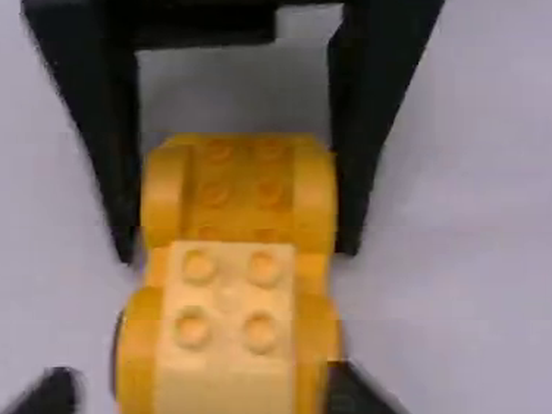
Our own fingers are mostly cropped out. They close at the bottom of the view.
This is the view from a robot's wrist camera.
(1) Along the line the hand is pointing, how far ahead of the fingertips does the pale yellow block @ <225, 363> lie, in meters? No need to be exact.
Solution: 0.03 m
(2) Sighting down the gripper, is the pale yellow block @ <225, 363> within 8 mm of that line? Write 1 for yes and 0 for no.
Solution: 0
